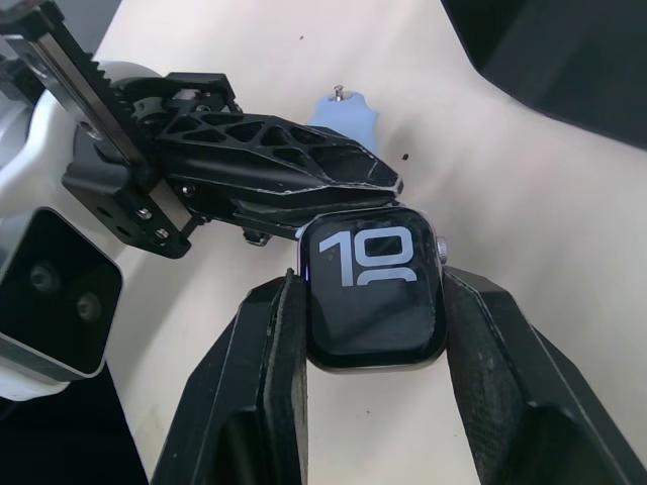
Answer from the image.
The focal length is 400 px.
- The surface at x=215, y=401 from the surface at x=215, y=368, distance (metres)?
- 0.006 m
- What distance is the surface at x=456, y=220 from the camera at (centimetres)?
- 15.6 cm
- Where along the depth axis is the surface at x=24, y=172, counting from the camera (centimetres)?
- 11.7 cm
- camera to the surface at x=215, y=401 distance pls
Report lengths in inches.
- 2.3 in
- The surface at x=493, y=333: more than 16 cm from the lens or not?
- No
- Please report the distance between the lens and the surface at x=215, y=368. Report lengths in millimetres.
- 64 mm
